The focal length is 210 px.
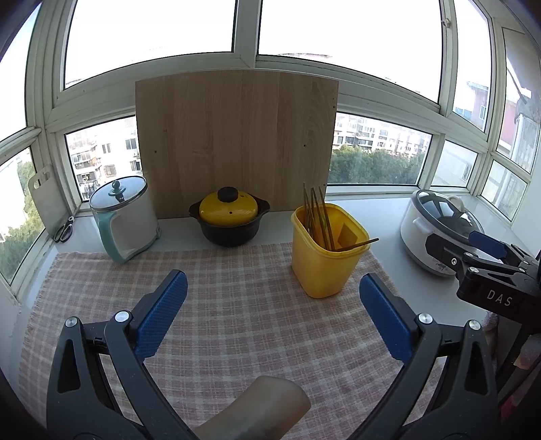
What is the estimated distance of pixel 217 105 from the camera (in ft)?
1.505

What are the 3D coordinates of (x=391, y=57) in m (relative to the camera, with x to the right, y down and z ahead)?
(0.456, -0.593, 0.521)

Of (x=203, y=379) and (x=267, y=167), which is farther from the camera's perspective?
(x=267, y=167)

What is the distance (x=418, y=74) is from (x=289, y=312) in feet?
3.261

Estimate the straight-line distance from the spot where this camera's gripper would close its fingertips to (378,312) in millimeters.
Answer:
71

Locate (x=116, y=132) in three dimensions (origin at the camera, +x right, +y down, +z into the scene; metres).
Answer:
(-0.498, -0.264, 0.498)

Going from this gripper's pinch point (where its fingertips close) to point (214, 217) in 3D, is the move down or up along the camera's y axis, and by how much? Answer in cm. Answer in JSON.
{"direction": "up", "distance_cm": 2.7}

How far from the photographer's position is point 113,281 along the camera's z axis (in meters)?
0.359

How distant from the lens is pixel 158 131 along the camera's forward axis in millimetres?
454

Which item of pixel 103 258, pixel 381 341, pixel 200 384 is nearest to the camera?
pixel 200 384

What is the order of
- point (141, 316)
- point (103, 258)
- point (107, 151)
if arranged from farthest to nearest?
point (107, 151) → point (103, 258) → point (141, 316)

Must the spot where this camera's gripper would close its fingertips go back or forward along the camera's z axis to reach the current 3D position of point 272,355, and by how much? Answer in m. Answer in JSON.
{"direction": "forward", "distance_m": 0.156}

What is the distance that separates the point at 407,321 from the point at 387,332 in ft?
0.050

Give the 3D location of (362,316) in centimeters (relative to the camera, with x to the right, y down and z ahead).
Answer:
(18.2, 20.2, 34.9)

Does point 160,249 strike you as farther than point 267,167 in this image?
No

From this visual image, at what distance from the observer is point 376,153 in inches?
28.97

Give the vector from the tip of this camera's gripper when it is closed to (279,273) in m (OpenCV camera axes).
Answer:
(0.018, 0.093, 0.310)

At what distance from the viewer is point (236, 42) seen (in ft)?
1.308

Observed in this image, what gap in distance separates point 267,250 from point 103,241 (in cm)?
38.3

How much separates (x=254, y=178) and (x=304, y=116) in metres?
0.222

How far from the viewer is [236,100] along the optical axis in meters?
0.461

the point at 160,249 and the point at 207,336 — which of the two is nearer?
the point at 207,336

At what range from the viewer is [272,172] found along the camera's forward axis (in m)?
0.582

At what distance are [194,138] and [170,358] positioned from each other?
1.618 feet

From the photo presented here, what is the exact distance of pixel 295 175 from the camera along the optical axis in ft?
1.978

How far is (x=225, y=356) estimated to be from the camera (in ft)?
0.913

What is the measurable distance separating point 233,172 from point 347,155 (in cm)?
43.1
